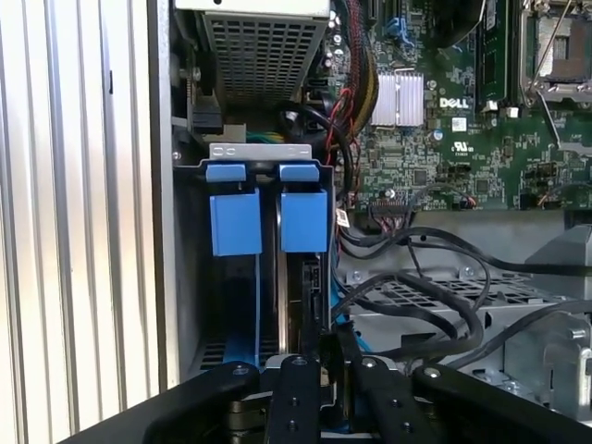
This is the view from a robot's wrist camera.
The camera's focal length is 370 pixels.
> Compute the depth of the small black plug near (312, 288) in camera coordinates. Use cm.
~16.7 cm
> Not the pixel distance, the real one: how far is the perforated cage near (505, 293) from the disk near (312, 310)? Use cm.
~18.2 cm
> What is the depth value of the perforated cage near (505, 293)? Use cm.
~27.1 cm
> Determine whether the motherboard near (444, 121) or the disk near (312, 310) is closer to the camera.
The disk
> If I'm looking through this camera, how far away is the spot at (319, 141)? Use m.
~0.242 m
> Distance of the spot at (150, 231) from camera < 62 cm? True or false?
True
